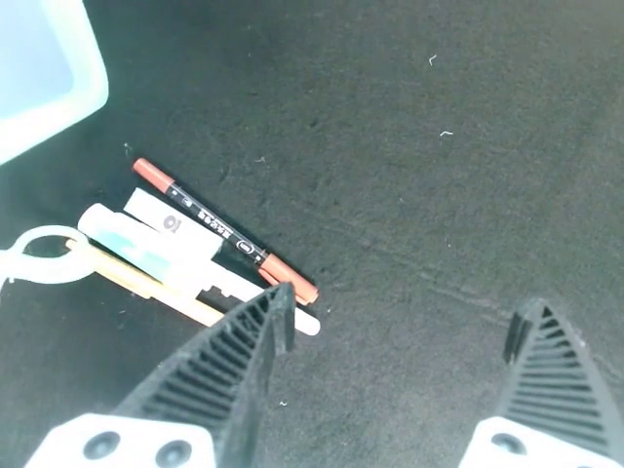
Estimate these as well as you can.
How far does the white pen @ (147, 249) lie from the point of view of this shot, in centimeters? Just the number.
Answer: 28.0
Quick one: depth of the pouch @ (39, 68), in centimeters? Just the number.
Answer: 29.2
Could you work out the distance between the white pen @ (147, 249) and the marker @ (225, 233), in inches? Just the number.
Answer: 1.9
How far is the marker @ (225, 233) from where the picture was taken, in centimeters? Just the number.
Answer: 29.2
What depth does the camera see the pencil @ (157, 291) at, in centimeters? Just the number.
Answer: 28.6
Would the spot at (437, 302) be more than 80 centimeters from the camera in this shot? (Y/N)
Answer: N
